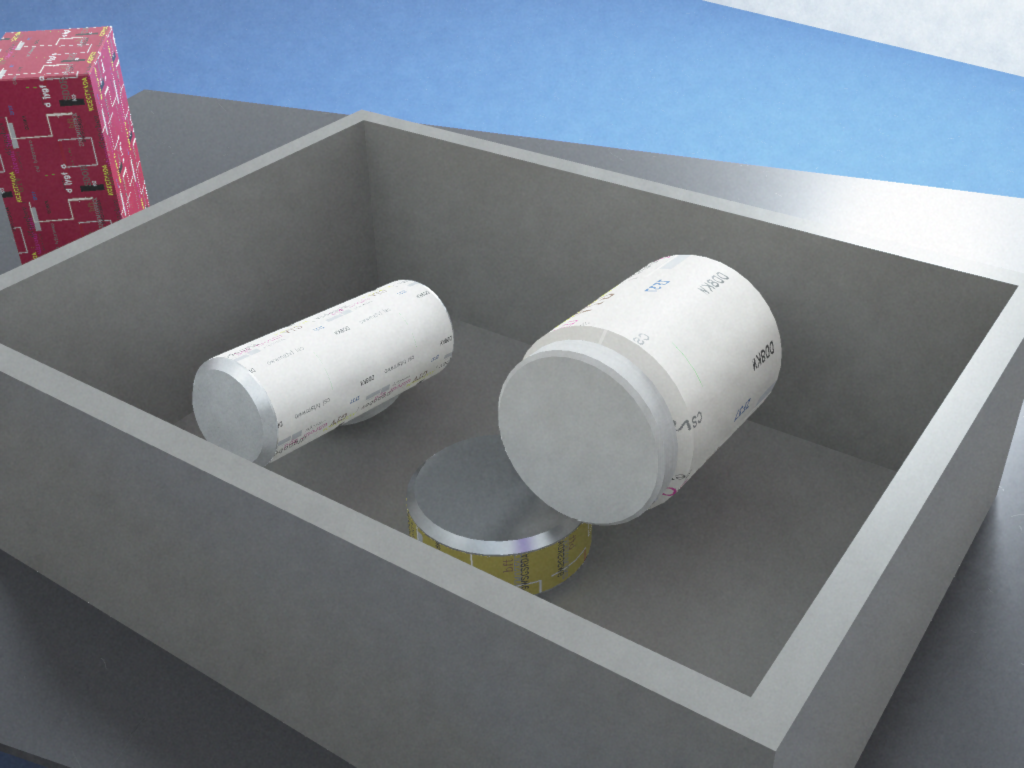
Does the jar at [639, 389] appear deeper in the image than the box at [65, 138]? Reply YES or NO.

NO

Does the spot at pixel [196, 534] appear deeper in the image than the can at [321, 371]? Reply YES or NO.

NO

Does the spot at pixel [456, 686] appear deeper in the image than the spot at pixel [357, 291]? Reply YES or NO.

NO

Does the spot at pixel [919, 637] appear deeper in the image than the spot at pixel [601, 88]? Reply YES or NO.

NO

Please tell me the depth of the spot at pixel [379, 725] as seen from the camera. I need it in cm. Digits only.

40.9

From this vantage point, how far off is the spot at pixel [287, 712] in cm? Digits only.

44.8

